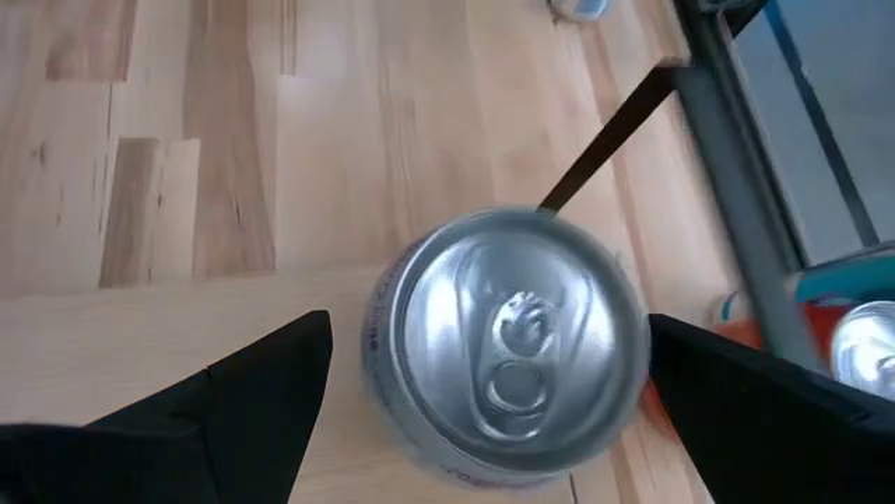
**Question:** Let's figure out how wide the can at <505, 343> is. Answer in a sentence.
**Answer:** The real width of the can at <505, 343> is roughly 6.0 centimetres.

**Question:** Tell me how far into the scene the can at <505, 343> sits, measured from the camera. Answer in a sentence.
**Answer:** The can at <505, 343> sits 9.3 centimetres from the camera.

